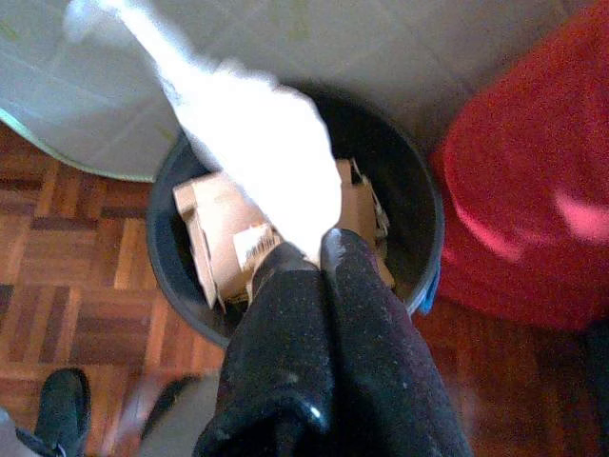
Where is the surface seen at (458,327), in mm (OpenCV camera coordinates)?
(267, 174, 663)

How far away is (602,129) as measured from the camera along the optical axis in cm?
22.5

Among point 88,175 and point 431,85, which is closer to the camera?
point 431,85

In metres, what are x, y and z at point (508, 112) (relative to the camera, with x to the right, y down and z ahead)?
(0.155, -0.085, 0.288)

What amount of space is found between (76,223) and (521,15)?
74.3cm

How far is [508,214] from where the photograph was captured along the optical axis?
36.3 cm

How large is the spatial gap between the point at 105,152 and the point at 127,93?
201mm

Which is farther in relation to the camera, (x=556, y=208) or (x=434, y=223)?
(x=434, y=223)

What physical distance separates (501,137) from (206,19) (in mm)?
281

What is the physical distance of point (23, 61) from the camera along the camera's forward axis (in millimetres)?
420

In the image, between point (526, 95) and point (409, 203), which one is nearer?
point (526, 95)

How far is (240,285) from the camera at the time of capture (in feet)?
1.722

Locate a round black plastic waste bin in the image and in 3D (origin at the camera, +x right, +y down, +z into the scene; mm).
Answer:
(419, 205), at (130, -24, 434)

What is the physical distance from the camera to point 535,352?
65.4 cm

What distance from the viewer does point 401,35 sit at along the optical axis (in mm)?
370

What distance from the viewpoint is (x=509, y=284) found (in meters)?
0.501

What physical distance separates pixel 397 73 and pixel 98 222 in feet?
1.924

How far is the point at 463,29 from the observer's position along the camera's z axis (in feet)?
1.183
